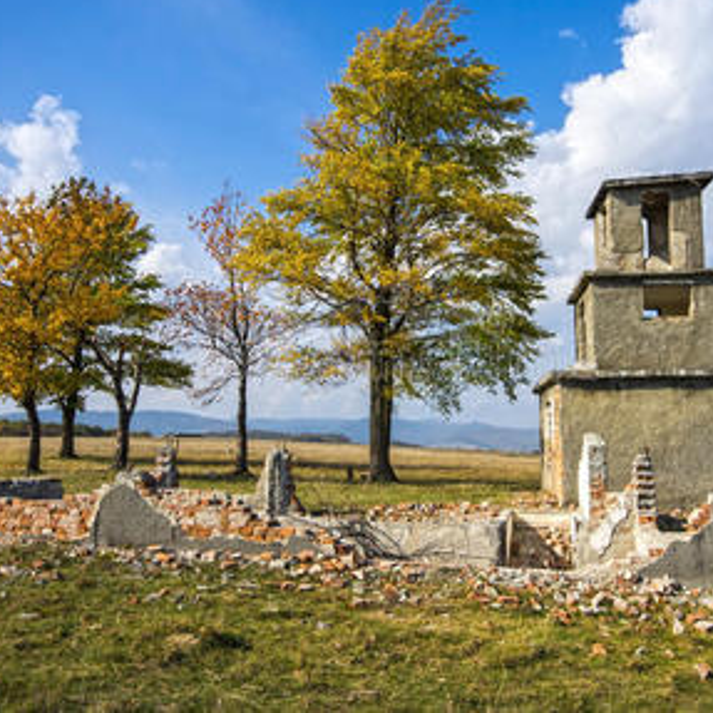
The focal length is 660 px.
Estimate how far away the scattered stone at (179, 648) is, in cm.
524.6
